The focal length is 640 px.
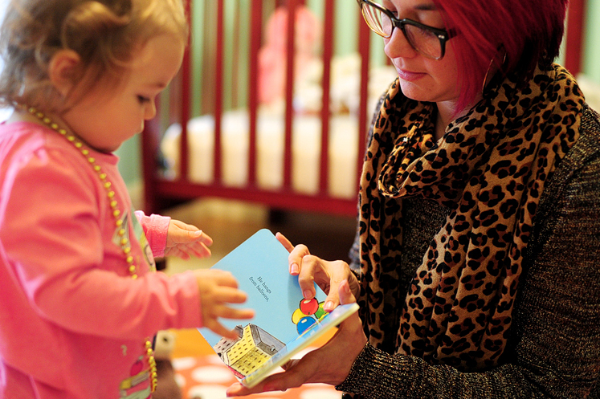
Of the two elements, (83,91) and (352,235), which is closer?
(83,91)

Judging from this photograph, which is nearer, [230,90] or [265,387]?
[265,387]

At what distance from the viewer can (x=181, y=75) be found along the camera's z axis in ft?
8.59

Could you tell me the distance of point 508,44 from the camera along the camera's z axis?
82 cm

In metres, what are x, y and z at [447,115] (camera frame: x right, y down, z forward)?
(0.22, -0.13, 0.96)

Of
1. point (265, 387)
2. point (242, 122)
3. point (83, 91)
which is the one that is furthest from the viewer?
point (242, 122)

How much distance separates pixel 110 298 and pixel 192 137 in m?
2.13

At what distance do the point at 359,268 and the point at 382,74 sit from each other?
180cm

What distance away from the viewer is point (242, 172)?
2639 millimetres

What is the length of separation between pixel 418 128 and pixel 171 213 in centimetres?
236

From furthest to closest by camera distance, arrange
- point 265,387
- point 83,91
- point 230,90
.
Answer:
point 230,90
point 265,387
point 83,91

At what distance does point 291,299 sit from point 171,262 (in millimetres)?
1710

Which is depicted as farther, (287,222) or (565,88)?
(287,222)

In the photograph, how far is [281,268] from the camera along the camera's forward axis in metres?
0.84

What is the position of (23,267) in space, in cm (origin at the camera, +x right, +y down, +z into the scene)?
(-25, 6, 57)

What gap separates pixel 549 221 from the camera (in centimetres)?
82

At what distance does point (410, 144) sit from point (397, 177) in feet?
0.20

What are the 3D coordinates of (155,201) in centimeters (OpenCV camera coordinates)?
(-63, 1, 277)

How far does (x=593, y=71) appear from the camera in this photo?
3365 mm

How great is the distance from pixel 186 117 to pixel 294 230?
788 mm

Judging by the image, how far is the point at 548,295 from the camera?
82 cm

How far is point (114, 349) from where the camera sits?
2.16ft

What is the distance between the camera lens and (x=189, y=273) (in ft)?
2.04
